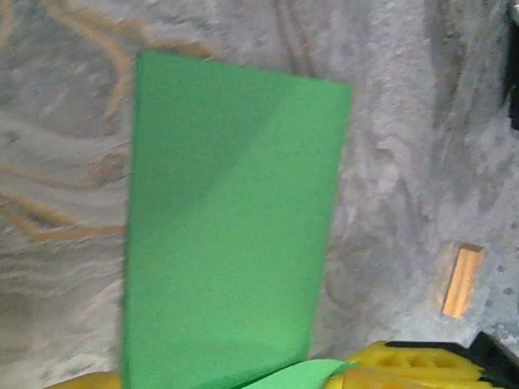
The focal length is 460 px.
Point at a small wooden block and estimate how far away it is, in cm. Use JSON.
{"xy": [469, 254], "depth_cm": 37.8}
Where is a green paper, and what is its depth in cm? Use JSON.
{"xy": [237, 145], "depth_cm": 12.7}
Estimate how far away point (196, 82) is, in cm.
11.1
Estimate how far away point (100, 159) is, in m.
0.10
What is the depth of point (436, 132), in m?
0.26
